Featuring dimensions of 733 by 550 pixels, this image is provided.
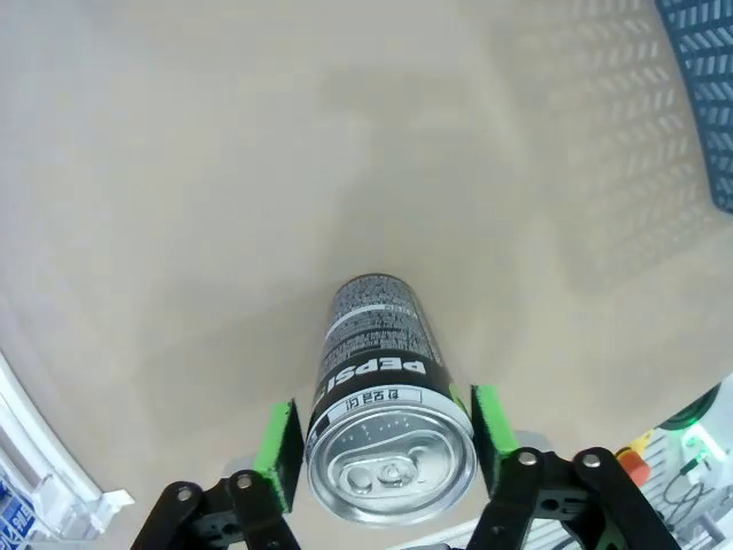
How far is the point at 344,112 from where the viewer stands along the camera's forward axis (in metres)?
0.211

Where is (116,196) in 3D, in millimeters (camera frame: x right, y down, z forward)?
(-160, -62, 217)

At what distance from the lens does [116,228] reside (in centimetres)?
22.4

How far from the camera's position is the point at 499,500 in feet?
0.281

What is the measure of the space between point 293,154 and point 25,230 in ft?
0.679

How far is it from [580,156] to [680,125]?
9.4 cm

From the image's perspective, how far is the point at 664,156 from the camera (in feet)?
0.731

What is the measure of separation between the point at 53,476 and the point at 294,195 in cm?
34.8

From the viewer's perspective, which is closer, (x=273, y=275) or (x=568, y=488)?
(x=568, y=488)

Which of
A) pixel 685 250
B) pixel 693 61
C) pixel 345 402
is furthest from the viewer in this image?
pixel 685 250

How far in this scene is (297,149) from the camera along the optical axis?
0.710 feet

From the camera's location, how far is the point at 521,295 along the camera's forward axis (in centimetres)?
25.1

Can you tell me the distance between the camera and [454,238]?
0.237 meters

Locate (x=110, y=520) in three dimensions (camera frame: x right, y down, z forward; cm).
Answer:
(-26.6, 22.5, 31.3)

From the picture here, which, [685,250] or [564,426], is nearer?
[685,250]

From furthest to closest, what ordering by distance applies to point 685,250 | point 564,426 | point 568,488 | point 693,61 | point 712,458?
point 712,458 → point 564,426 → point 685,250 → point 693,61 → point 568,488

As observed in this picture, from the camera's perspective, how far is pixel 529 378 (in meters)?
0.272

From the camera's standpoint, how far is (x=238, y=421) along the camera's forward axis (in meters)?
0.273

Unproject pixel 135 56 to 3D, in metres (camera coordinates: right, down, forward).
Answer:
(-0.143, -0.144, 0.189)

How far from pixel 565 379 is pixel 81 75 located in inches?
15.38

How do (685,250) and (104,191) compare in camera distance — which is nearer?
(104,191)

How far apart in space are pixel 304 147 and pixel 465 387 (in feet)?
0.605

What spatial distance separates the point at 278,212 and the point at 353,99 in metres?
0.076
